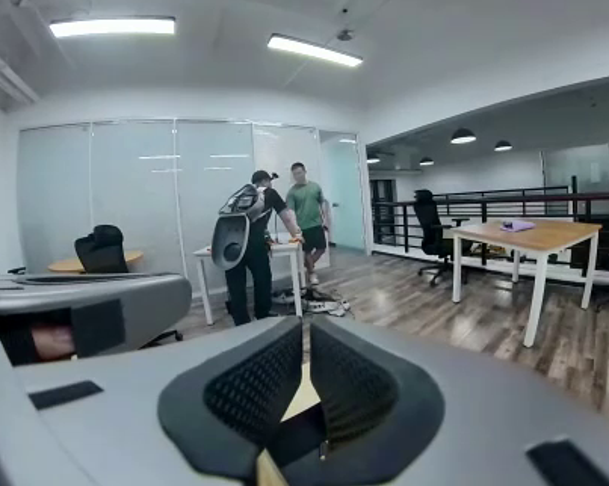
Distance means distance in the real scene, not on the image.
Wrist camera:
Q1. Any idea how far the spot at [374, 17] is from the spot at [452, 55]? No need to be exact.
A1. Straight line: 1.2 m.

Q2. what depth is the spot at [452, 55] at
No need to be exact.
A2. Somewhere near 2.2 m.

Q3. The spot at [277, 101]: less than 4 m from camera? (Y/N)
A3. Y.

Q4. How far is the spot at [470, 47] away from the spot at [283, 212]? No need to be exact.
A4. The distance is about 3.3 m.

Q5. Find the depth of the spot at [470, 47]. No need to be exact.
A5. 1.9 m.

Q6. What's the depth to the spot at [283, 212]? No need to be exact.
A6. I'd say 2.2 m.

Q7. The spot at [374, 17] is how far from the camera? No need to be exact.
A7. Depth: 2.2 m.

Q8. Range to the spot at [221, 29]? No need to be exact.
A8. Somewhere near 2.2 m.

